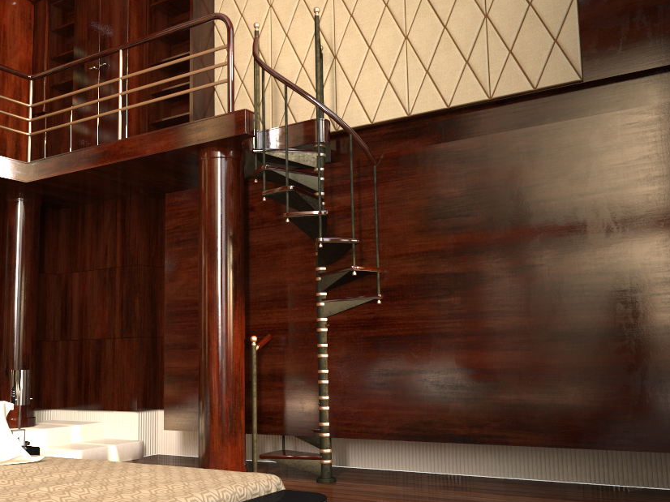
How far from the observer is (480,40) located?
4937 mm

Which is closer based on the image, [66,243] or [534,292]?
[534,292]

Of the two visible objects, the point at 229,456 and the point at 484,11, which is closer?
the point at 229,456

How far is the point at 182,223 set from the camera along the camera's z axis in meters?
5.43

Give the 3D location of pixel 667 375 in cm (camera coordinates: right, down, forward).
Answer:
(167, 62, 359)

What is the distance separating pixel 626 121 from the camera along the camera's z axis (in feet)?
12.6

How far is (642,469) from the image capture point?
4.12m

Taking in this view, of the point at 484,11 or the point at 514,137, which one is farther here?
the point at 484,11

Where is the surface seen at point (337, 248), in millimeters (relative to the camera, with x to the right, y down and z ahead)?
(13, -15, 4469)

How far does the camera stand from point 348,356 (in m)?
4.56

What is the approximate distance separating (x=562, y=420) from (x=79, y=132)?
15.5ft

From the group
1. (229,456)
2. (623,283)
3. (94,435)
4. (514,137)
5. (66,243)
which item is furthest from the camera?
(66,243)

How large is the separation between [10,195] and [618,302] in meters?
4.77

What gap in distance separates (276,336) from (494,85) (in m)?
2.24

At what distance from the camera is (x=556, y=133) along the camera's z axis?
4030mm

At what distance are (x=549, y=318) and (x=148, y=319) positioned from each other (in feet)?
11.6

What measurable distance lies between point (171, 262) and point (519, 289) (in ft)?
8.79

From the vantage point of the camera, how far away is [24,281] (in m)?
5.90

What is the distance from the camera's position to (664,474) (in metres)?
4.06

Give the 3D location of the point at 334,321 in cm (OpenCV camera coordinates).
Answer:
(0, 46, 464)

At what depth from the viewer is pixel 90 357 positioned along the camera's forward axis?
625 cm

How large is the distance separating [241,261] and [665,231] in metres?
2.59

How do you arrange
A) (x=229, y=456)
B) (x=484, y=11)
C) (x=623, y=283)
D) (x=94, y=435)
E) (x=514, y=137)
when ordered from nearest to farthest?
(x=623, y=283) < (x=514, y=137) < (x=229, y=456) < (x=484, y=11) < (x=94, y=435)
